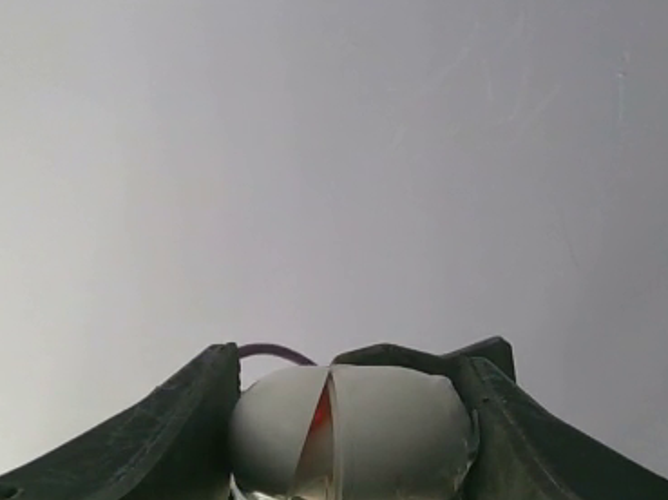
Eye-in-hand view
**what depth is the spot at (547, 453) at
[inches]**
3.5 in

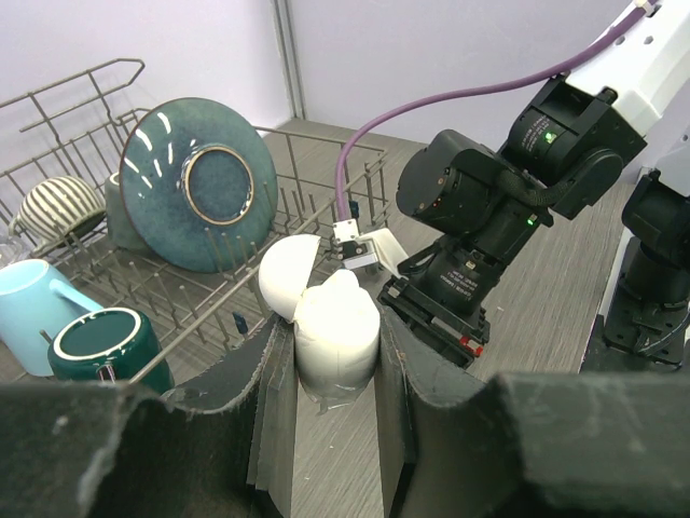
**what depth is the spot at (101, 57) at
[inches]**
25.4 in

